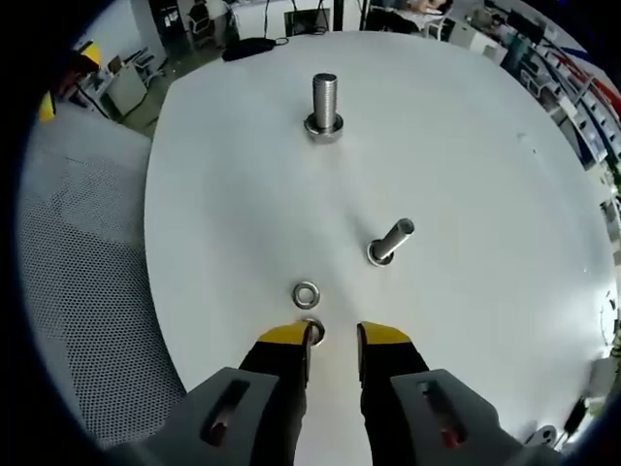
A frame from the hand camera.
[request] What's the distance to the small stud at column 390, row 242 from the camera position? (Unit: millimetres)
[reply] 107 mm.
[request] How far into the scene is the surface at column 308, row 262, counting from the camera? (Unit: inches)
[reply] 5.7 in.
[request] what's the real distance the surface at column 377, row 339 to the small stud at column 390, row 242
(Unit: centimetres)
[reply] 5.1 cm.
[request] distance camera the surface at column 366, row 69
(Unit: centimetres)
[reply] 23.7 cm.
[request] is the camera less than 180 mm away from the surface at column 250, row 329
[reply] Yes.
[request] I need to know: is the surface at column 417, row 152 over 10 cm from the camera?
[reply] Yes.
